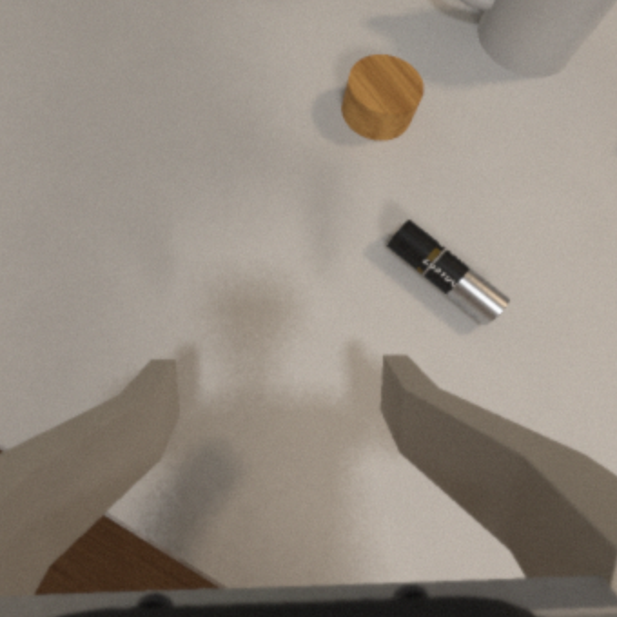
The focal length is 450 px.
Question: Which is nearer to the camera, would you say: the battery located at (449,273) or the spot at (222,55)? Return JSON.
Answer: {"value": "battery located at (449,273)"}

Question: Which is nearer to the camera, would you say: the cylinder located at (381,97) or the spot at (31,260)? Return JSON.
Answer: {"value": "spot at (31,260)"}

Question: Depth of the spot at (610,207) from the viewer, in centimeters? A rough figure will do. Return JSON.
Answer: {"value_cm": 27}

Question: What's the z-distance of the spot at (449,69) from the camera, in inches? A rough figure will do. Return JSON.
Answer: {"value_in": 12}

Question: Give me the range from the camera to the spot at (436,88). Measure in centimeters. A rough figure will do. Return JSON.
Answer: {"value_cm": 29}

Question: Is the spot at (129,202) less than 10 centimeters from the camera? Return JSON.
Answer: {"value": false}

